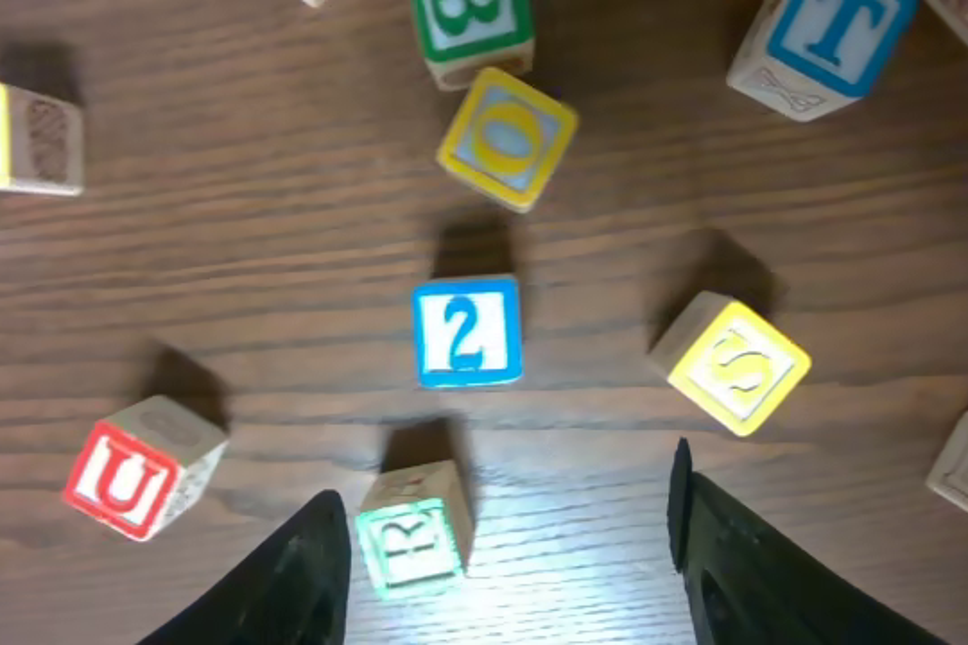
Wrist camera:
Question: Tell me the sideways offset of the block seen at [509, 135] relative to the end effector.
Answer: Right by 0.1 inches.

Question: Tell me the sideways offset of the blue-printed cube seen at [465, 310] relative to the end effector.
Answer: Left by 0.4 inches.

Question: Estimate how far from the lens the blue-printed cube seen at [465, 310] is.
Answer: 6.5 inches.

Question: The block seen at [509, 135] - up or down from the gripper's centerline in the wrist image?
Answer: Up.

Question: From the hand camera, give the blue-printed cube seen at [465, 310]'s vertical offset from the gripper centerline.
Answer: Up by 0.2 inches.

